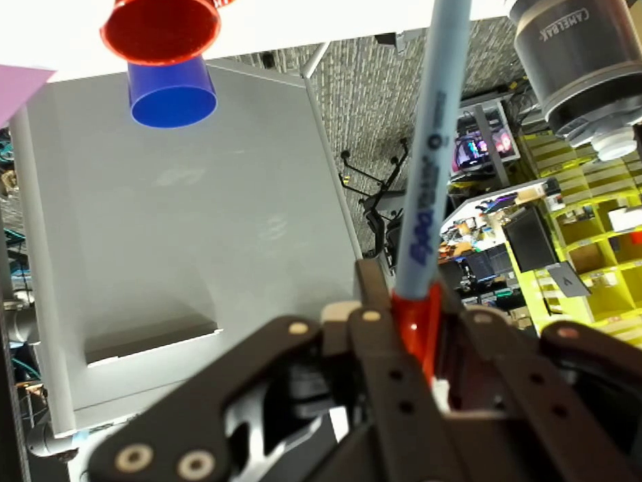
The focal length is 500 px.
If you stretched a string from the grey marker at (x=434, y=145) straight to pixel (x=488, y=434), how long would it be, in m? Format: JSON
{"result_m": 0.070}

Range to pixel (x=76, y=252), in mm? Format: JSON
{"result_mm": 1138}

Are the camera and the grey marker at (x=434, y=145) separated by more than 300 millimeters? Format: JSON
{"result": false}

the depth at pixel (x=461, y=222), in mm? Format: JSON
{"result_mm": 3223}

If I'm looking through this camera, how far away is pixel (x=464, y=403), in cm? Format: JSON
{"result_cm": 12.6}

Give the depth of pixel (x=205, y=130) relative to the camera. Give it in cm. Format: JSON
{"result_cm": 147.2}

